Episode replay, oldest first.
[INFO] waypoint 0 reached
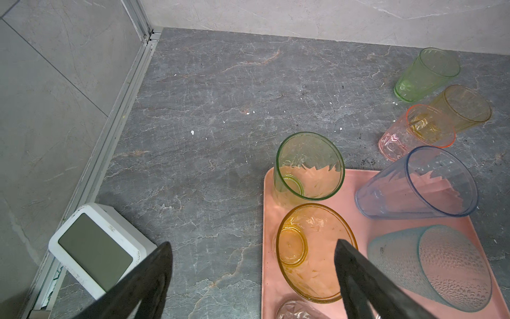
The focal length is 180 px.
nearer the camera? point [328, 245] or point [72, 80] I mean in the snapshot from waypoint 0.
point [328, 245]
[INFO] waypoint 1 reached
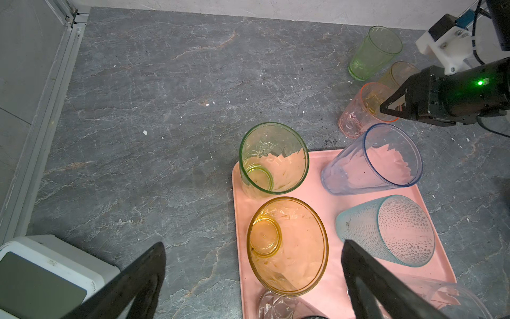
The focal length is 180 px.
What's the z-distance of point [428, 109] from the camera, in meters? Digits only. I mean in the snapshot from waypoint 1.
0.245
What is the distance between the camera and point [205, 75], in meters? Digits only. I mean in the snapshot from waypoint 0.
0.456
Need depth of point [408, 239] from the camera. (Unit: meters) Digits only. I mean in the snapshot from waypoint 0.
0.222
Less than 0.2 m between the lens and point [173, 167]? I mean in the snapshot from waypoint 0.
No.
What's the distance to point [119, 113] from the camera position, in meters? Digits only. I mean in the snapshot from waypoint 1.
0.347
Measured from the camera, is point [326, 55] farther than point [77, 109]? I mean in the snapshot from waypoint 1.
Yes.
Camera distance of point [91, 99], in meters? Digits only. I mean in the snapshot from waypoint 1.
0.350
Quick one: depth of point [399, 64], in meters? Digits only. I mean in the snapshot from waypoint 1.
0.380
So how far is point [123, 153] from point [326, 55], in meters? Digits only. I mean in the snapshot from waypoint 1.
0.530
